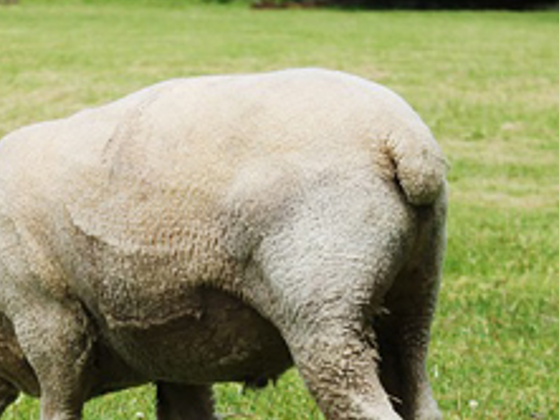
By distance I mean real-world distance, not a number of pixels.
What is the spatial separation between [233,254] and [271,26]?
23.8 metres

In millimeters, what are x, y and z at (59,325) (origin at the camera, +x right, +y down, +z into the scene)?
(-593, 311, 5030)

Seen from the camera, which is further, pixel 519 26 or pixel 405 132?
pixel 519 26

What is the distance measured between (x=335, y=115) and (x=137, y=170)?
56 centimetres

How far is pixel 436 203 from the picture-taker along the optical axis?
4.61m

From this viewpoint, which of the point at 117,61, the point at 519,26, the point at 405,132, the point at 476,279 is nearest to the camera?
the point at 405,132

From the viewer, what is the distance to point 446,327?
977cm

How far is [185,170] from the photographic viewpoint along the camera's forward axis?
4706 millimetres

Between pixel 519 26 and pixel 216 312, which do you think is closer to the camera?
pixel 216 312

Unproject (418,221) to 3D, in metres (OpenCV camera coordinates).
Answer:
(0.34, 0.03, 4.62)

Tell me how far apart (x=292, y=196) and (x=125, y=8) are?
30.3 m

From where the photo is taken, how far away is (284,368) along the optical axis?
16.1 ft

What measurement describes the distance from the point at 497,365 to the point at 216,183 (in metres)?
4.38

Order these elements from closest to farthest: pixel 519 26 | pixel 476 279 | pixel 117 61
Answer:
1. pixel 476 279
2. pixel 117 61
3. pixel 519 26

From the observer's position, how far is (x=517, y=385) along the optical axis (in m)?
8.36

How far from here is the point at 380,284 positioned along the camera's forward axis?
4.49m

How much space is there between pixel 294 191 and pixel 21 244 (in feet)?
3.01

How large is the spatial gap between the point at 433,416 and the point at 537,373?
12.7 feet

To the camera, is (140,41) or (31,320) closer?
(31,320)

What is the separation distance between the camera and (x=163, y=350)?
16.1 feet

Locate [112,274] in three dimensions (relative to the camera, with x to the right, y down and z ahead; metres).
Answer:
(-0.43, 0.17, 4.84)

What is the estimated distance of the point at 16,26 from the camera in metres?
27.8

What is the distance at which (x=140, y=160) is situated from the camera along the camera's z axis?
190 inches
